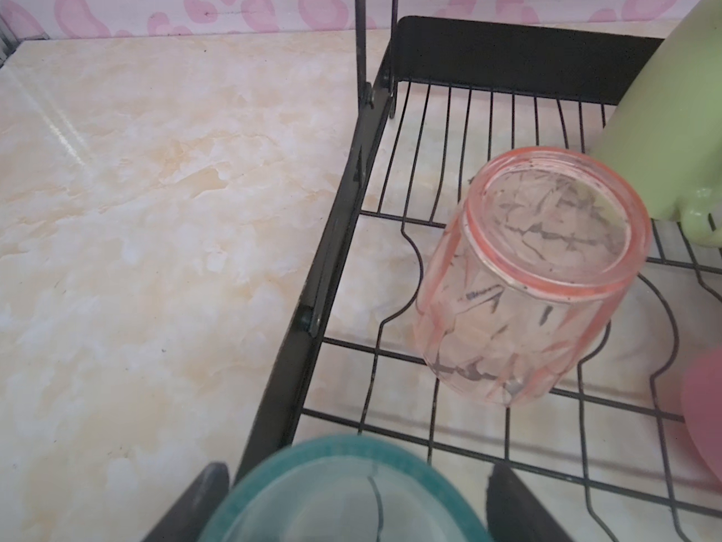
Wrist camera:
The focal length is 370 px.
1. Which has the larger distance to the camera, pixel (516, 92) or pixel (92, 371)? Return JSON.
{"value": "pixel (516, 92)"}
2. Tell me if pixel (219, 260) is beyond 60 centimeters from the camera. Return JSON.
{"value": false}
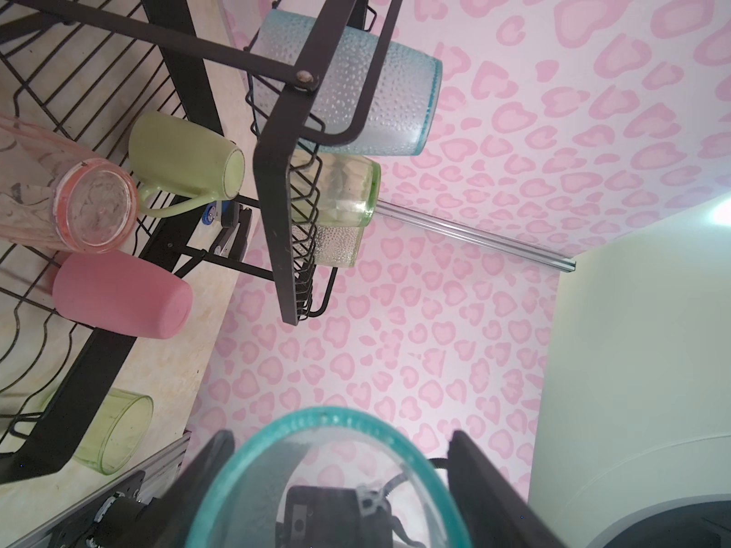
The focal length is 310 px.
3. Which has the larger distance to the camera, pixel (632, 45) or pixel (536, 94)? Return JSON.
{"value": "pixel (536, 94)"}
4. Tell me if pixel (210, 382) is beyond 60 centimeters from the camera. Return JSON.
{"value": true}
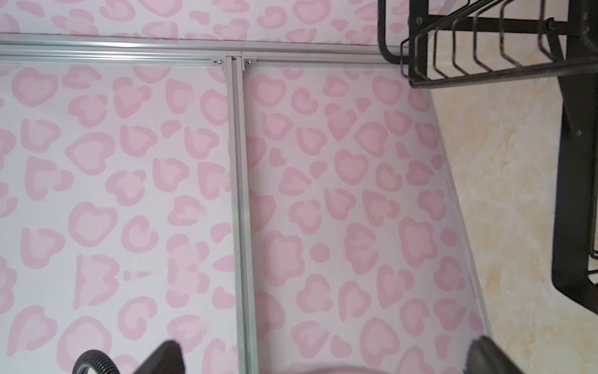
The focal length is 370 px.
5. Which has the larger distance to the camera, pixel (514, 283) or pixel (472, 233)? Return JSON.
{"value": "pixel (472, 233)"}
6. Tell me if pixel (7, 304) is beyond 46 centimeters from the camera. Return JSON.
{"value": true}
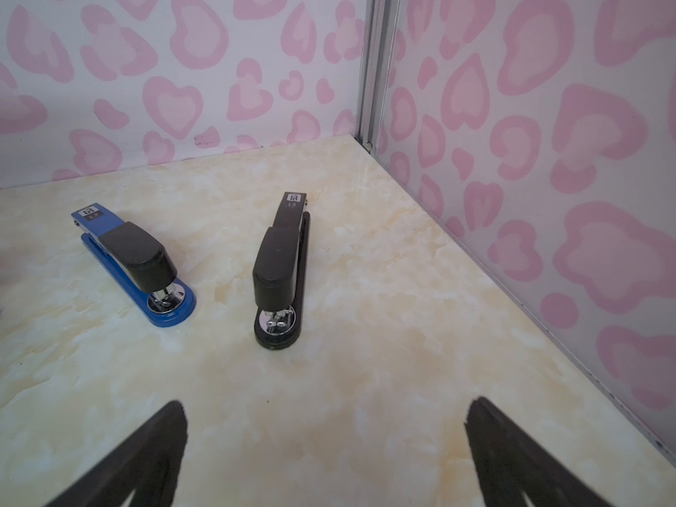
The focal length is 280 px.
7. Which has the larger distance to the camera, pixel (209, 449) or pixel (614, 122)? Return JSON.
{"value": "pixel (614, 122)"}
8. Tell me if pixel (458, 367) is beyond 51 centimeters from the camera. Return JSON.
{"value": false}
